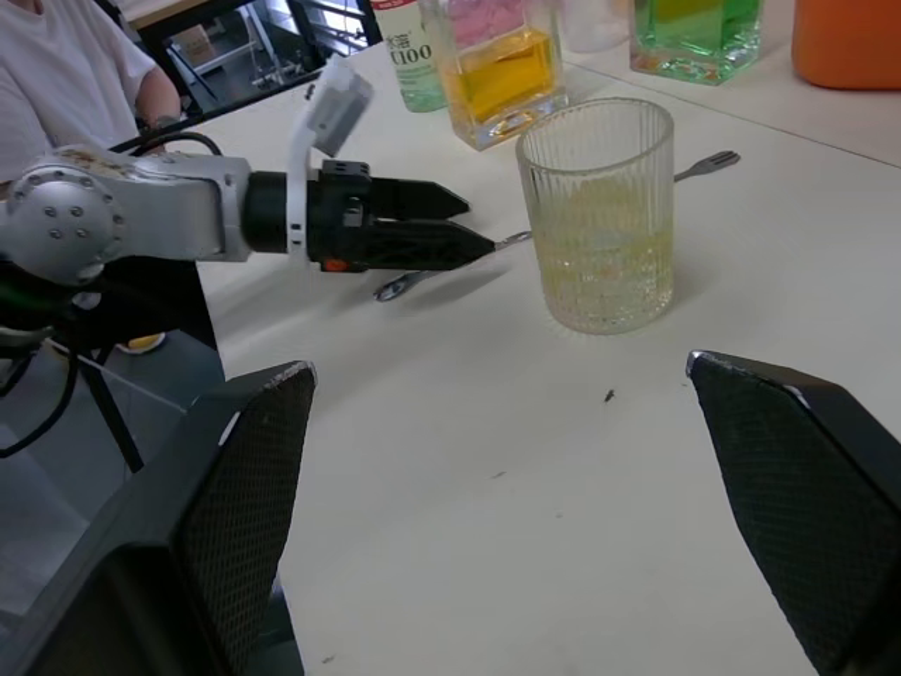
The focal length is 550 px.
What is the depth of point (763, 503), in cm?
8.1
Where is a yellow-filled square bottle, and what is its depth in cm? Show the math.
Location: (499, 64)
Opposite edges: (439, 78), (558, 46)
Size in pixels = √((558 − 439)² + (78 − 46)²) = 123 px
Physical size ≈ 9.7 cm
Depth = focal length × physical size ÷ size in pixels = 550 × 9.7 ÷ 123 = 43.4 cm
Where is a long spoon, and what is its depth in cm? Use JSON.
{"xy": [520, 238], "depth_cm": 35.8}
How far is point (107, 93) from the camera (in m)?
1.003
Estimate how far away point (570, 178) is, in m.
0.224
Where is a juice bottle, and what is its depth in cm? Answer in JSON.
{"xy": [407, 48], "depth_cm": 50.8}
